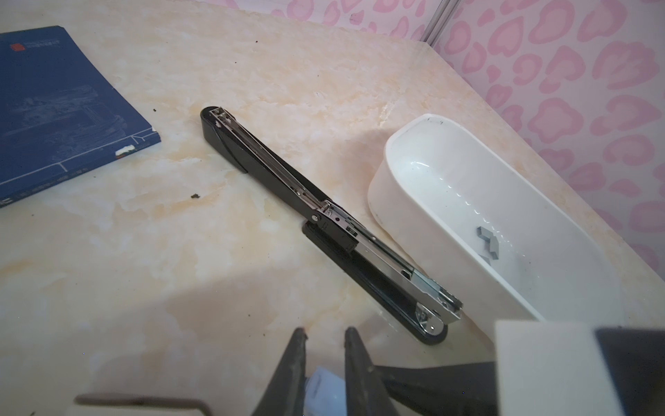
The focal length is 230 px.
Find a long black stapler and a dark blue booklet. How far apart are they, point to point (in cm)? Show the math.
Long black stapler: at (412, 296), depth: about 20.1 cm
Dark blue booklet: at (70, 124), depth: about 18.5 cm
Offset across the image: about 30.9 cm
Depth offset = 20.1 - 18.5 = 1.6 cm
Straight-line distance = sqrt(offset across the image^2 + depth offset^2) = sqrt(30.9^2 + 1.6^2) = 30.9 cm
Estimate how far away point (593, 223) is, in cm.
41.5
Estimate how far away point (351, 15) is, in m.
0.53
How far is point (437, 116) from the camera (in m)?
0.28
